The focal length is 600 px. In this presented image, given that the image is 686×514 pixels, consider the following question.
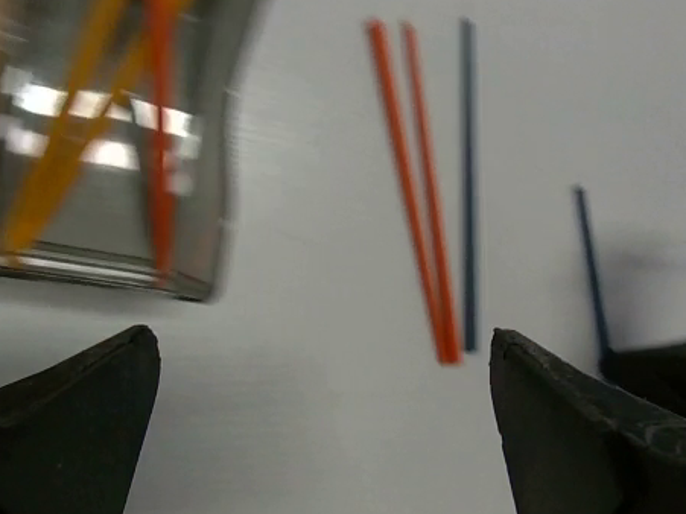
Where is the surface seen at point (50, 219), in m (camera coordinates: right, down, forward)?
(-0.112, -0.014, 0.228)

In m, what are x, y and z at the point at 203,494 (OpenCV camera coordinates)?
(-0.067, 0.114, 0.281)

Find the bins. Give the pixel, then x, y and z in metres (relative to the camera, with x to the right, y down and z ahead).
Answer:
(113, 209), at (-0.095, -0.020, 0.246)

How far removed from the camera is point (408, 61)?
12.64 inches

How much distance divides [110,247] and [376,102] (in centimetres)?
15.2

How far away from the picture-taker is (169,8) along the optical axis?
0.220m

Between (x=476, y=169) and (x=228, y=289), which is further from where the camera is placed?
(x=476, y=169)

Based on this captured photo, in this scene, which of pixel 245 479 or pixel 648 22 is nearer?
pixel 245 479

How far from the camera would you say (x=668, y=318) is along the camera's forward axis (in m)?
0.432

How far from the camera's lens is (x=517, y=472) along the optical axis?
12.3 cm

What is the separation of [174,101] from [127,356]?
138mm

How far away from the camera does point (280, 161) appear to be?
0.291m

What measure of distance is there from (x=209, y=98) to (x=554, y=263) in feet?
0.790

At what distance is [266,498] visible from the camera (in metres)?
0.296

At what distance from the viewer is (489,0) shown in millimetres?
343

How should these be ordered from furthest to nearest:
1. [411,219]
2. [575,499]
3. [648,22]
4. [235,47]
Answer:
[648,22] > [411,219] > [235,47] > [575,499]

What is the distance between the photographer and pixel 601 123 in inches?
15.35

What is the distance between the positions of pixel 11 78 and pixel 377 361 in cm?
21.2
